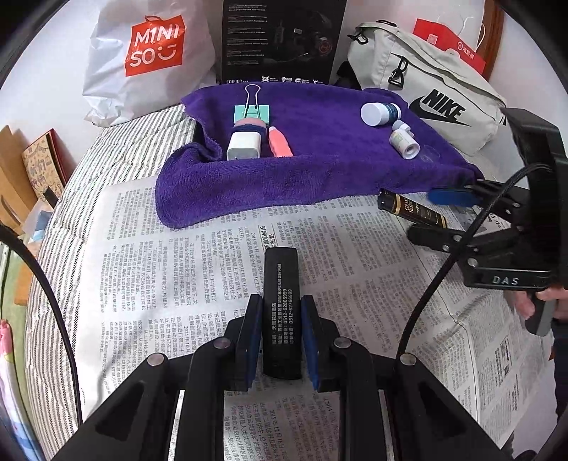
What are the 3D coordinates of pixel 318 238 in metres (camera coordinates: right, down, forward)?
(0.027, -0.006, 0.156)

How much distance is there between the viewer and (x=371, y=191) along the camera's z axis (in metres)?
0.18

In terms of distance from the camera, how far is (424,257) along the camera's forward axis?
15.5 cm

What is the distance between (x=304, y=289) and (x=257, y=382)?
62 mm

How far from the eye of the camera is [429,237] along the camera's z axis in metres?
0.14

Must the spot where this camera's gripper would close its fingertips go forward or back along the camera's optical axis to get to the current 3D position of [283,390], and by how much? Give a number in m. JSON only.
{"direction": "back", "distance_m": 0.035}

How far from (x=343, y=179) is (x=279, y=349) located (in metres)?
0.13

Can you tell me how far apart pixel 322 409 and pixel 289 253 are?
0.10 meters

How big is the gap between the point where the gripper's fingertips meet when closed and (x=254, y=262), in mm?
31

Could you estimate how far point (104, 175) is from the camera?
0.594 feet

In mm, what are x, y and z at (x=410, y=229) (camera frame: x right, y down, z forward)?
(108, -14, 159)

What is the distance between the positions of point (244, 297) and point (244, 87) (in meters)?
0.28

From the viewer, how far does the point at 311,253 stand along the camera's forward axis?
0.15 m

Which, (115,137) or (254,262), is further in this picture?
(115,137)

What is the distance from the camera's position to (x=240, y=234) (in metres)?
0.15

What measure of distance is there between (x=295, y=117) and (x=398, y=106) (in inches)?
7.95

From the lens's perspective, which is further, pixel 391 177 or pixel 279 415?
pixel 391 177

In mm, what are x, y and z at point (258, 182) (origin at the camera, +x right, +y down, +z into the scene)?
(-15, -45, 149)

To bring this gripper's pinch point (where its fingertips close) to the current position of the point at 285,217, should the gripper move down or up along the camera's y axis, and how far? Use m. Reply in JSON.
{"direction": "up", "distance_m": 0.056}

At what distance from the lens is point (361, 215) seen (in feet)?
0.57

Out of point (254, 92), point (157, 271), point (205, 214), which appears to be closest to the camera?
point (157, 271)

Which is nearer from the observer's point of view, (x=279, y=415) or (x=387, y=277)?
(x=279, y=415)

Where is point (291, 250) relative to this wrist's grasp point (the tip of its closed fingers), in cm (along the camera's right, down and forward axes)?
(0.7, -3.2, 0.7)

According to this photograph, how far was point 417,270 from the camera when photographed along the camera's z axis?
14.7cm

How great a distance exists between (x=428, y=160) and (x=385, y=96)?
0.498ft

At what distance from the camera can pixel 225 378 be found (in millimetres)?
64

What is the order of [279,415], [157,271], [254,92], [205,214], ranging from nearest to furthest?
[279,415]
[157,271]
[205,214]
[254,92]
